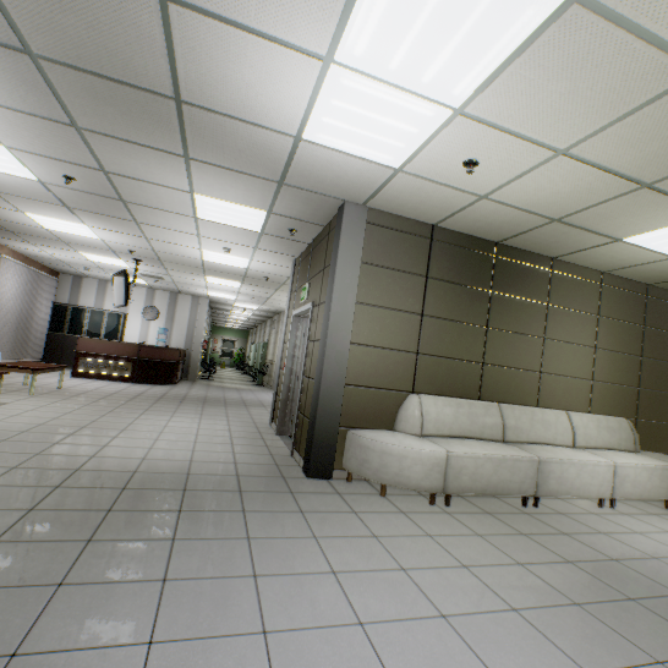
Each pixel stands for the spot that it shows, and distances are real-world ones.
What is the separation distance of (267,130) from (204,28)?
104cm

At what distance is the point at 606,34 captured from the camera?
82.6 inches

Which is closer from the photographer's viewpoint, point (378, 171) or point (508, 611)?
point (508, 611)

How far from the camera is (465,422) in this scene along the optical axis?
4.82 m

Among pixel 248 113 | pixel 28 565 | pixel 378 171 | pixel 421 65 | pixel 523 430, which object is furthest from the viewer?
pixel 523 430

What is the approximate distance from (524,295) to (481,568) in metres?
3.87

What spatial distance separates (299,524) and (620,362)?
5644mm

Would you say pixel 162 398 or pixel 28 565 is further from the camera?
pixel 162 398

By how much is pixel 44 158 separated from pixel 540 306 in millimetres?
6639

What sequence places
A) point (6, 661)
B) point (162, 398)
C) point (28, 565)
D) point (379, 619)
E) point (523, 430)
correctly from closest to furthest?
1. point (6, 661)
2. point (379, 619)
3. point (28, 565)
4. point (523, 430)
5. point (162, 398)

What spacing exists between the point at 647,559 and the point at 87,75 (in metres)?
6.11

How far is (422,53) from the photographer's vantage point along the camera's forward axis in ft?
7.95

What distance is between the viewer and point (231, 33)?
8.29 ft

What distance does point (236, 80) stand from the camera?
2944 millimetres

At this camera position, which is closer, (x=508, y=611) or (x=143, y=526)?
(x=508, y=611)

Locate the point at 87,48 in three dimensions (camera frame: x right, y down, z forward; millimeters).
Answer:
(-1716, -1999, 2874)

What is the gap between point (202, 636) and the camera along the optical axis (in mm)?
1807

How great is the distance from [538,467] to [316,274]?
3.83 m

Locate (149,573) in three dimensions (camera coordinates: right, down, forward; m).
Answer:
(-1.05, 1.38, 2.27)

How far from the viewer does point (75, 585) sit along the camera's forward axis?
6.85 ft

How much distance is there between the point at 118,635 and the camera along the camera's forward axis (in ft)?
5.79

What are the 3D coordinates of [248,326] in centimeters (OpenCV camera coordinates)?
(-592, -53, 2803)

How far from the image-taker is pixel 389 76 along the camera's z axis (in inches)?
105
